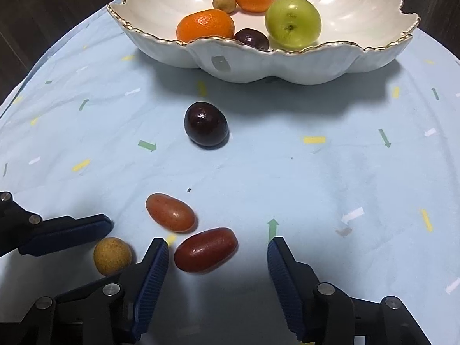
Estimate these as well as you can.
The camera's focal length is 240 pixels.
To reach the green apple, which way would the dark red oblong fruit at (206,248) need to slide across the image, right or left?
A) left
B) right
B
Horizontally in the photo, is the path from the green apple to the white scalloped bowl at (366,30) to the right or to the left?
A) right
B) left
A
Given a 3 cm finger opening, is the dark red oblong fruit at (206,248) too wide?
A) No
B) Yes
A
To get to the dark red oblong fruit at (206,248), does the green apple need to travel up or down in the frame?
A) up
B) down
B
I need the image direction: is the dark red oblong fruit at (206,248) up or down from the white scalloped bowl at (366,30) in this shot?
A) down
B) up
A
